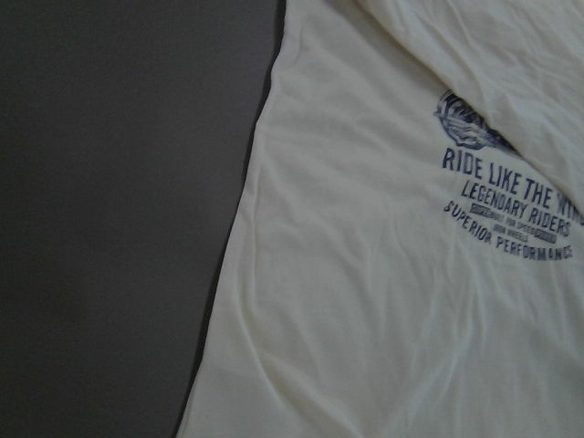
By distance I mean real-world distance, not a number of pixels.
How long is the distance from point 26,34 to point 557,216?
1.264 ft

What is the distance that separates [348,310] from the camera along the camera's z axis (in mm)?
272

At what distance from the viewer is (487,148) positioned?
0.32 metres

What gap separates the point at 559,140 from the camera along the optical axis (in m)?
0.35

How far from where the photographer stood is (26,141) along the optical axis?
0.21 metres

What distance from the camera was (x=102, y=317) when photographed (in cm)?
22.2

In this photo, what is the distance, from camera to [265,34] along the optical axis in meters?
0.27

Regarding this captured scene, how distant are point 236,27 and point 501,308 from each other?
0.27 metres

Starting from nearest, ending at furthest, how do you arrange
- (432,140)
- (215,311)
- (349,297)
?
1. (215,311)
2. (349,297)
3. (432,140)

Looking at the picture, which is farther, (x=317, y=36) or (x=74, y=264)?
(x=317, y=36)

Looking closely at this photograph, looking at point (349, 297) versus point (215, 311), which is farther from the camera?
point (349, 297)

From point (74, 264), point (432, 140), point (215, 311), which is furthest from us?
point (432, 140)

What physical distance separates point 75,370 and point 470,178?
283 mm

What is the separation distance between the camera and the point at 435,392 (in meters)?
0.29

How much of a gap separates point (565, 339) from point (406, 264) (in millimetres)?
160

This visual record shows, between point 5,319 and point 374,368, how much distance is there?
0.21 metres

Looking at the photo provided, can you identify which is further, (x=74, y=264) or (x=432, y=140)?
(x=432, y=140)

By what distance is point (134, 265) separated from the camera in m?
0.23

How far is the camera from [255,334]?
0.819 feet

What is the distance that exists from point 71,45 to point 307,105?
138 mm

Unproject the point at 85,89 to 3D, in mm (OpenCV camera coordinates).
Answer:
(-111, -71, 227)

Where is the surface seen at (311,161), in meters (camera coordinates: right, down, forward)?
(0.012, -0.038, 0.270)

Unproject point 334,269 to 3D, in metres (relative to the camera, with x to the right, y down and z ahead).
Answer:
(0.027, 0.031, 0.271)
